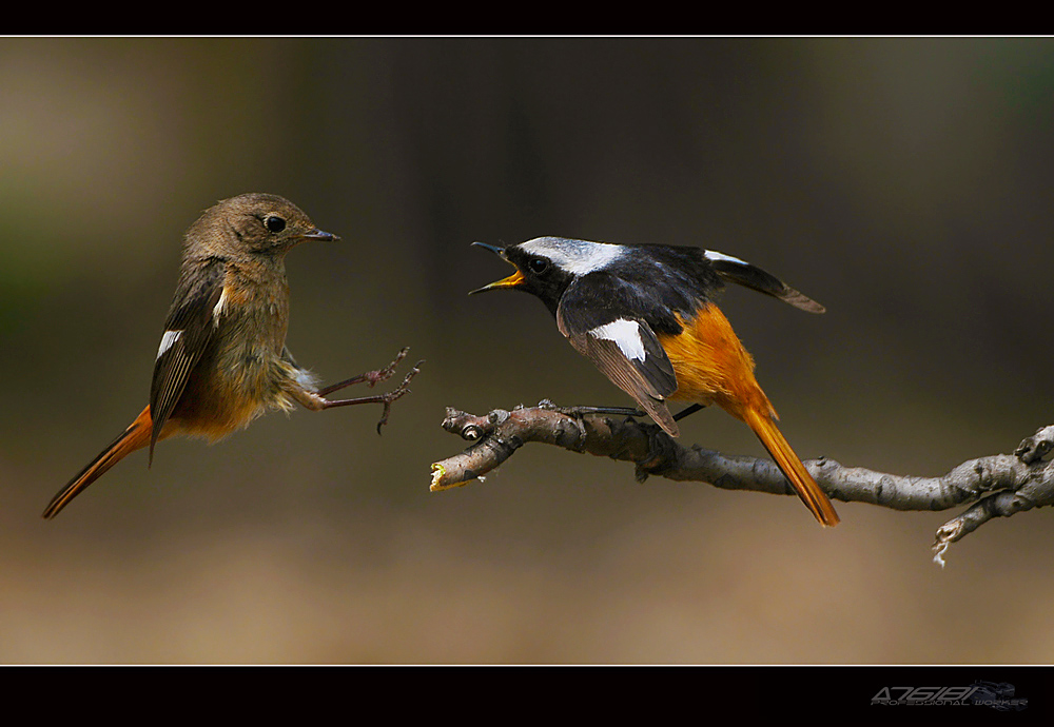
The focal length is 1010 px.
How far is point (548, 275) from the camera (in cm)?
30.9
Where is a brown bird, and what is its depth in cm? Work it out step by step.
Position in the image: (230, 336)
Edge pixels: (53, 516), (303, 213)
Size in the image = √((303 - 53)² + (516 - 213)²) = 393 px
Actual size ≈ 11.4 cm
Depth = focal length · actual size / size in the image = 1010 · 11.4 / 393 = 29.3 cm
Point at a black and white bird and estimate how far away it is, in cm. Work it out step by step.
Position in the image: (662, 329)
Edge pixels: (475, 243), (836, 515)
Size in the image = √((836 - 475)² + (515 - 243)²) = 452 px
Actual size ≈ 13.3 cm
Depth = focal length · actual size / size in the image = 1010 · 13.3 / 452 = 29.7 cm
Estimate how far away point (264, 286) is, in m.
0.29
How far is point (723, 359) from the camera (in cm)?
29.7
